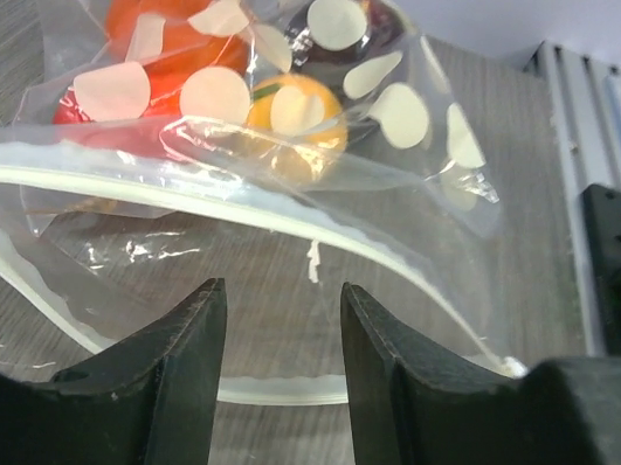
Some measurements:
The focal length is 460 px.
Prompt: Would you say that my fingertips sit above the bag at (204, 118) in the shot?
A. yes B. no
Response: B. no

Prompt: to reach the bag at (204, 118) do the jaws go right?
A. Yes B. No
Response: B. No

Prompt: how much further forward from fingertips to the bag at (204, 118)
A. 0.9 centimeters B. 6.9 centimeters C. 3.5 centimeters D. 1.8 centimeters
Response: B. 6.9 centimeters

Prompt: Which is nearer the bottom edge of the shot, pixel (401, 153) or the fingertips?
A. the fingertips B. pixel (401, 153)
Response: A. the fingertips

